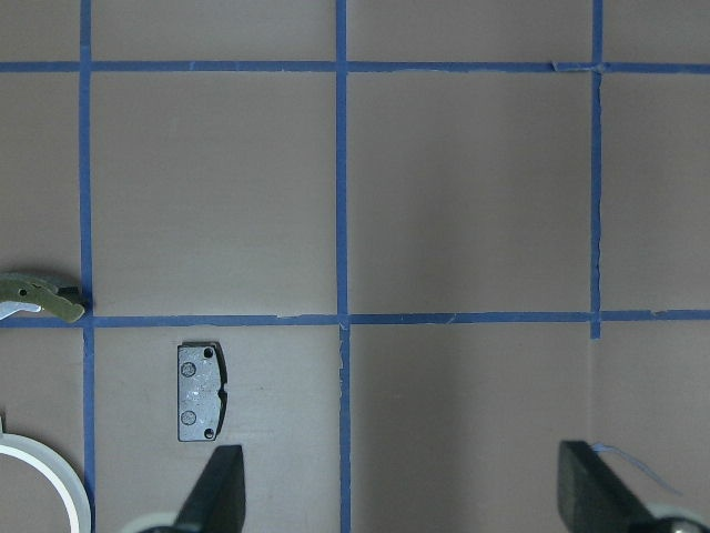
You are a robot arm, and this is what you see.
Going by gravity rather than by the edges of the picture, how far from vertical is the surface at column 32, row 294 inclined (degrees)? 67
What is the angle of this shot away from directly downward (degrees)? 1
